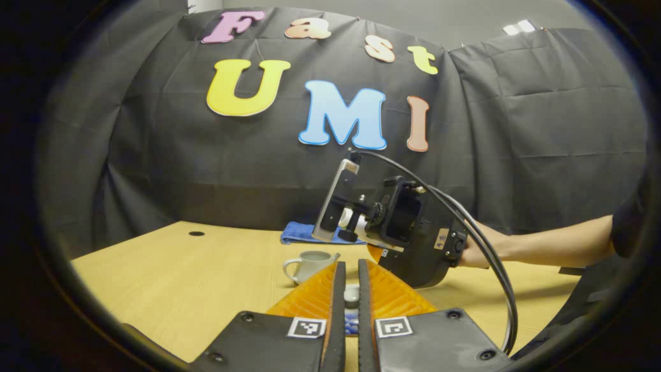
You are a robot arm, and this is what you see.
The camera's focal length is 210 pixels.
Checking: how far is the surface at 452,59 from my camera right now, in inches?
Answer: 38.1 in
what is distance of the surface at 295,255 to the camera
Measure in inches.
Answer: 20.4 in
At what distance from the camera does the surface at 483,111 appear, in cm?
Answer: 81.5 cm
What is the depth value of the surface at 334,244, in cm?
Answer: 65.1 cm
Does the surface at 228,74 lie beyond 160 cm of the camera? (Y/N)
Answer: N
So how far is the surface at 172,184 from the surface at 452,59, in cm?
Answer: 181.8 cm
